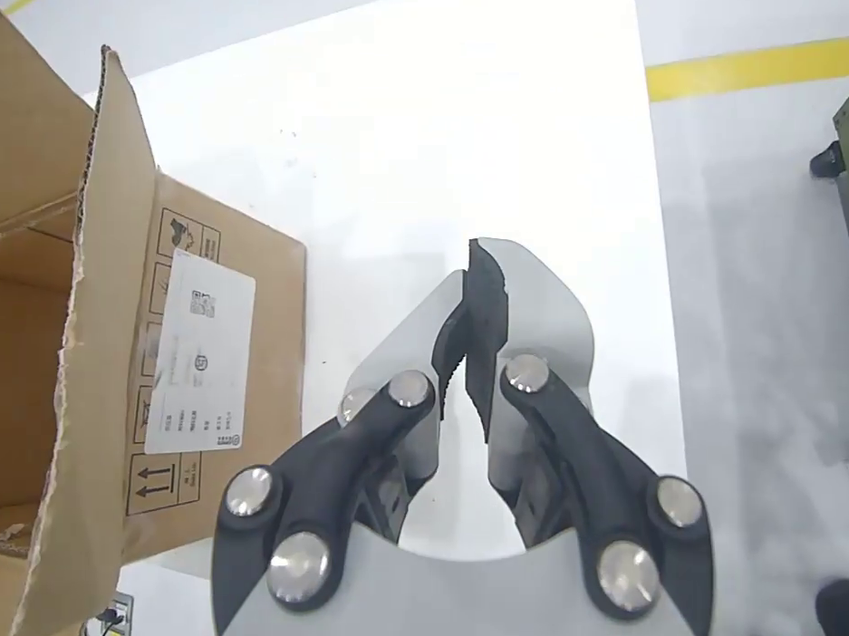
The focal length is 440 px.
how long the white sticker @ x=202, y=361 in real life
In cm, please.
12.7 cm
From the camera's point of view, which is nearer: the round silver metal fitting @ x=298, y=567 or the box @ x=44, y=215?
The round silver metal fitting
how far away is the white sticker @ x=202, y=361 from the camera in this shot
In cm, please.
29.4 cm
